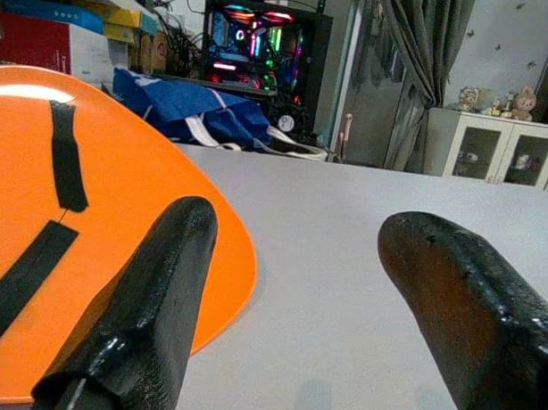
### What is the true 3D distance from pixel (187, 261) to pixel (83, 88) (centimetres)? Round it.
About 24 cm.

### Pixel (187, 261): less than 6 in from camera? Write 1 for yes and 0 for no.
1

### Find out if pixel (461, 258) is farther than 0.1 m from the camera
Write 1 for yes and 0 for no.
0

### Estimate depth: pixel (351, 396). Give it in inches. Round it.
About 7 in.

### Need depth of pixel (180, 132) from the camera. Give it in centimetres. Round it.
About 79 cm.

